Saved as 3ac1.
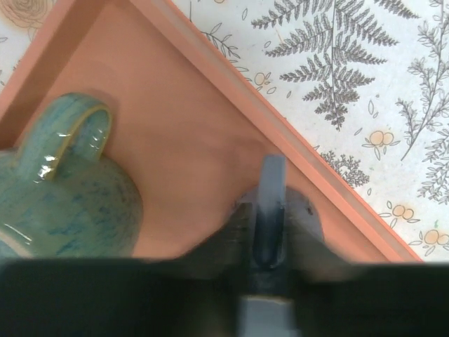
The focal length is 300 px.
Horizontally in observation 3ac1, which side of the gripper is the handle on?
Left.
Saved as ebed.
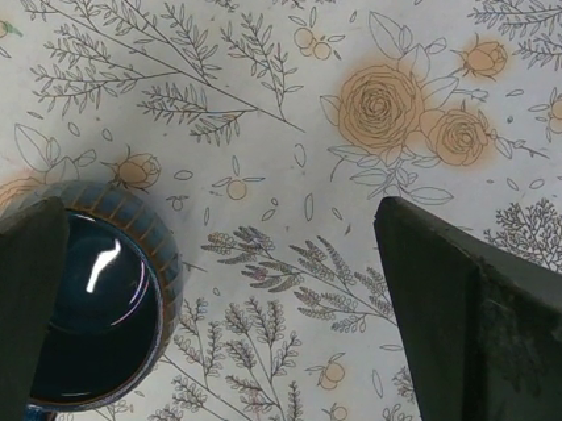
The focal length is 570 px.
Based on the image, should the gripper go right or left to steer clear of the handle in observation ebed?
Right.
